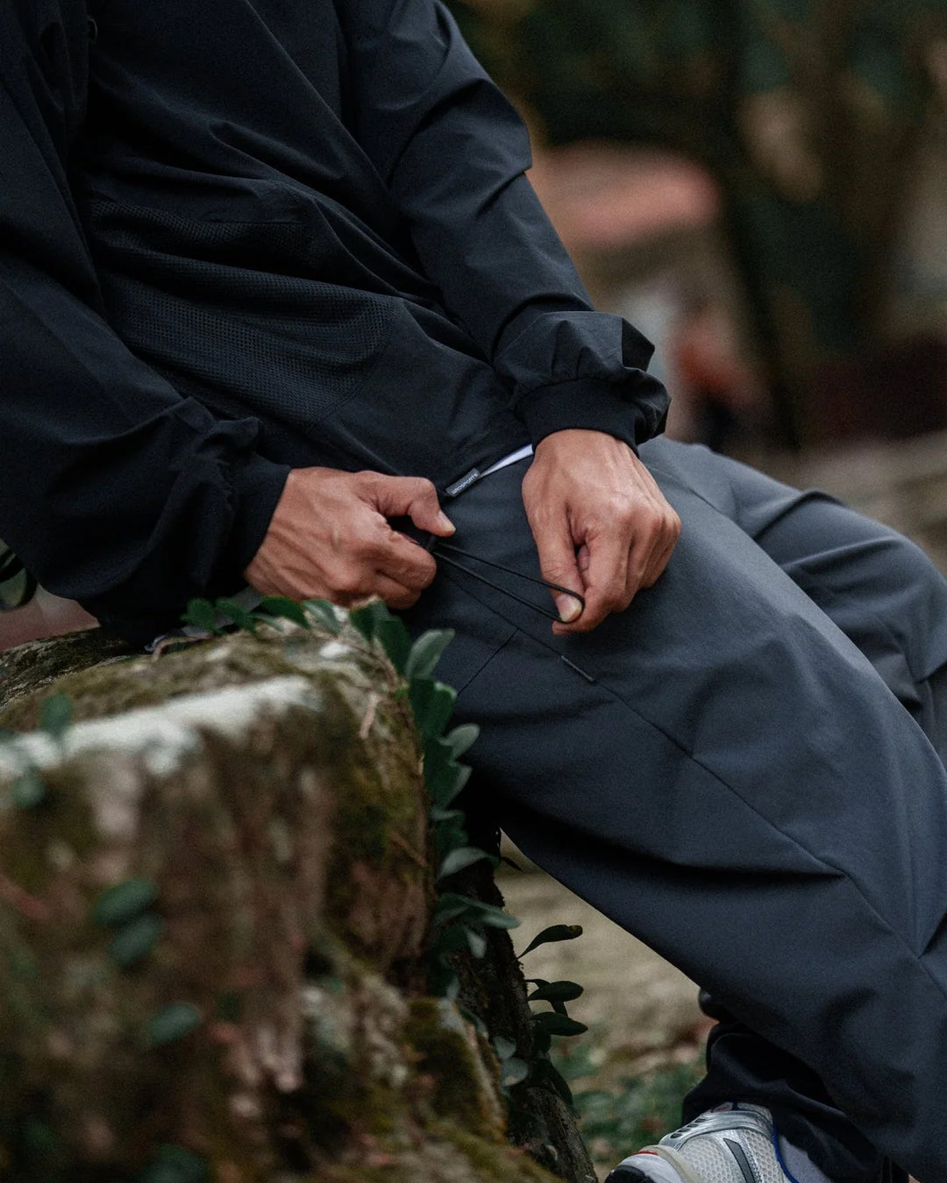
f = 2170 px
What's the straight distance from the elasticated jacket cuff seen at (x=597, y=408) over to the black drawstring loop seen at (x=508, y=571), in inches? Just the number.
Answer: 4.6
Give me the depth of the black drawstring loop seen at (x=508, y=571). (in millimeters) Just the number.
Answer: 1261
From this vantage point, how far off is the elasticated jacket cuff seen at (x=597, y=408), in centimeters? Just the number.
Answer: 129.4
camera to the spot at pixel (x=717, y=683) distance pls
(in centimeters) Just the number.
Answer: 121.8
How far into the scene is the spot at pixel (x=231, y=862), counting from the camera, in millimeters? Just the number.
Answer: 947
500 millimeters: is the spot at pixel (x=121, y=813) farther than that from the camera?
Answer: yes
